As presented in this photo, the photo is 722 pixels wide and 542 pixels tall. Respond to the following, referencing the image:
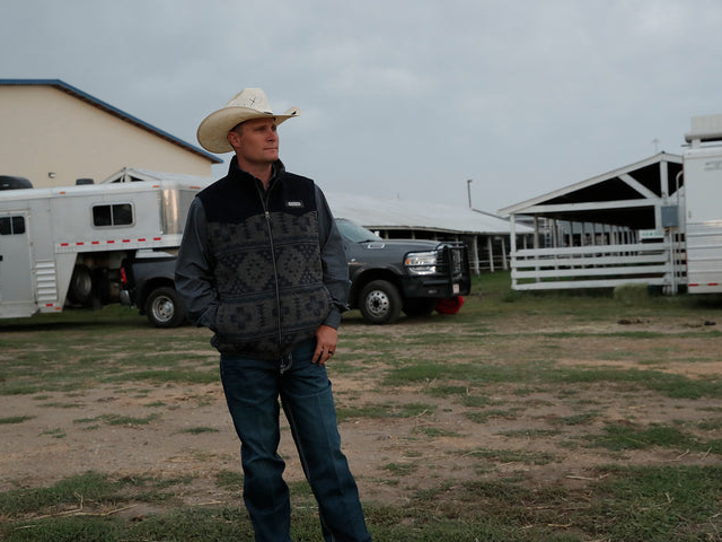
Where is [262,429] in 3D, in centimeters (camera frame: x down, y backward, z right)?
(61, -310, -38)

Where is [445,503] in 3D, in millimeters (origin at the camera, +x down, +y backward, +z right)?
(1191, -4092, 432)

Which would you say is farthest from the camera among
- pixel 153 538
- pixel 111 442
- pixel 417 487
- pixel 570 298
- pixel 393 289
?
pixel 570 298

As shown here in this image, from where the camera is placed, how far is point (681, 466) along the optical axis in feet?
14.9

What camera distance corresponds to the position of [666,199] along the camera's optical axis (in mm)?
18153

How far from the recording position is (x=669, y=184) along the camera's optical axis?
796 inches

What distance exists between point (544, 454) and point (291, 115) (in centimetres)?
289

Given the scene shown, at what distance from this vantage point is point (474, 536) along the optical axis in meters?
3.56

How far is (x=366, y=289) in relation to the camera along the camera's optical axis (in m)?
14.1

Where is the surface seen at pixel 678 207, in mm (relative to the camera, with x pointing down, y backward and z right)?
(-1376, -17123, 6856)

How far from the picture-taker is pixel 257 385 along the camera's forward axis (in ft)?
10.1

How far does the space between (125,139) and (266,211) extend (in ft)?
94.9

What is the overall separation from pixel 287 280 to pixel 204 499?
5.97 ft

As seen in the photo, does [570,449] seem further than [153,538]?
Yes

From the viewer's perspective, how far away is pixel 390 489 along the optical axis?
441 cm

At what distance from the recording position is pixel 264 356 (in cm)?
304

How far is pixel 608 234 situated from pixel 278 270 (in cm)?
5068

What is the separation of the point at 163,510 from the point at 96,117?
88.0 feet

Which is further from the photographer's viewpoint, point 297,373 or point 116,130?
point 116,130

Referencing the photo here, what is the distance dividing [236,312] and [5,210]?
14.5 meters

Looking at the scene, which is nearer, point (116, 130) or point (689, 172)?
point (689, 172)

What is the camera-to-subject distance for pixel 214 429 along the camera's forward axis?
614cm

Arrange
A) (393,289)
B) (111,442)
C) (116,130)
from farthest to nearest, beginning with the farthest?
(116,130) > (393,289) > (111,442)
